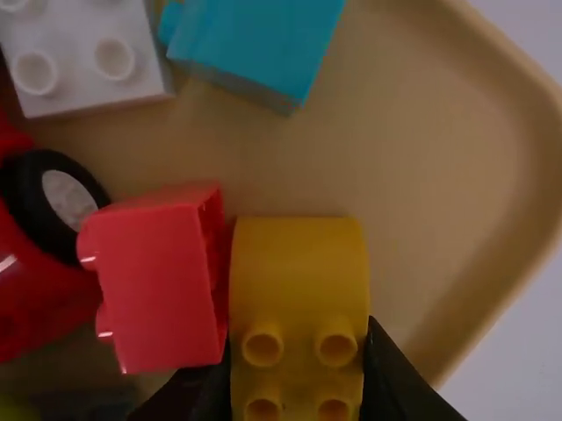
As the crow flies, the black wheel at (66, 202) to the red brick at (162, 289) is three centimetres.
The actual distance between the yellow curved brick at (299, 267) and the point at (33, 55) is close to seven centimetres.
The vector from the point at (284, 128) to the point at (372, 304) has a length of six centimetres.
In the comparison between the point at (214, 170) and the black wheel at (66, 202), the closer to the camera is the black wheel at (66, 202).
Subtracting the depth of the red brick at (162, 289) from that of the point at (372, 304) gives four centimetres.
